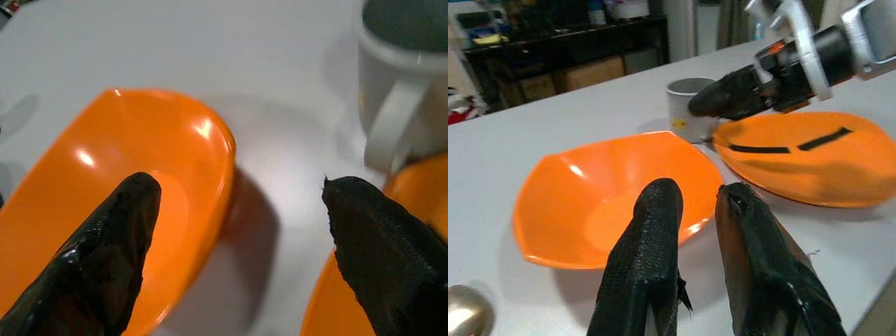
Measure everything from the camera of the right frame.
The orange bowl located at (616, 203) vs pixel (643, 226): how much deeper into the scene is the first, in millimetres?
254

Range to pixel (806, 50), in millimetres?
220

What's the depth of pixel (785, 55) in this frame, in millimetres?
233

Tell me the distance between pixel (785, 55) and pixel (643, 226). Give it in millimetres.
219

Tell me how far into the scene pixel (836, 165) sits, measured from the camera. Give it in millimetres.
357

How much extra depth does pixel (746, 160) have over pixel (653, 264), in millimetres?
316

